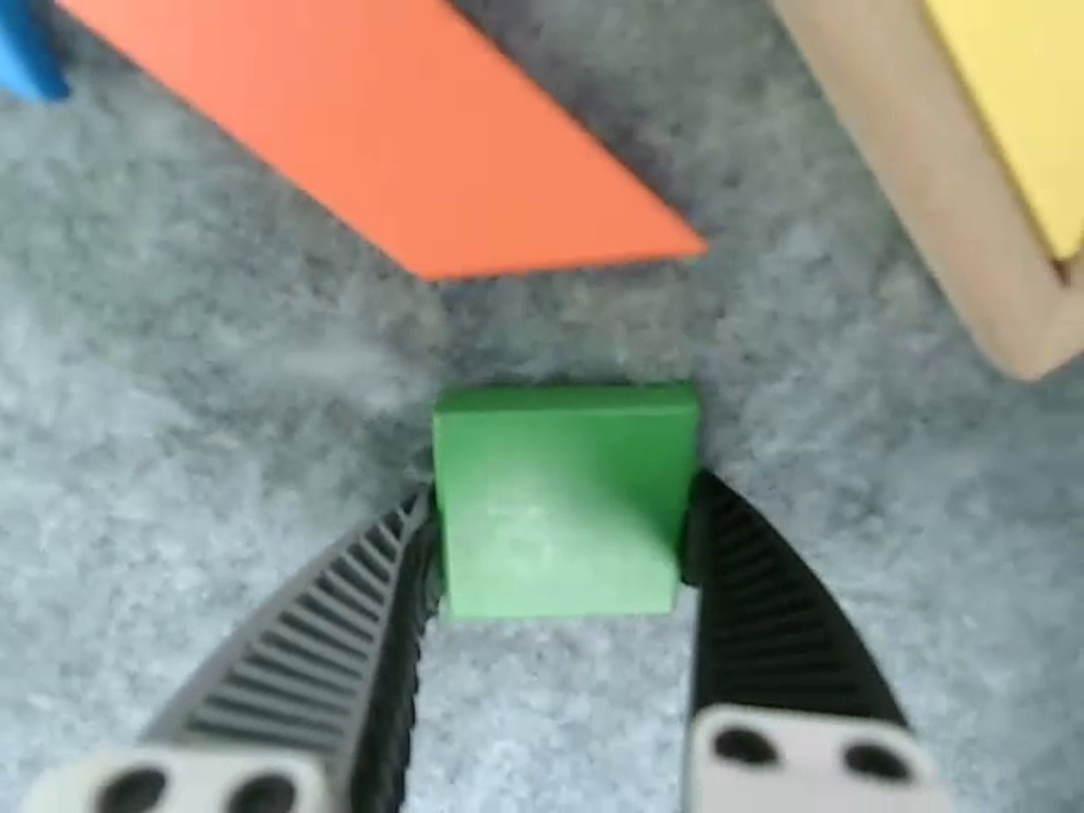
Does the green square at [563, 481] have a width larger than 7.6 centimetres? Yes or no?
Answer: no
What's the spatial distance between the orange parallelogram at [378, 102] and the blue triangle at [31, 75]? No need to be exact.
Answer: about 4 centimetres
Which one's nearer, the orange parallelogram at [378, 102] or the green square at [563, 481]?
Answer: the orange parallelogram
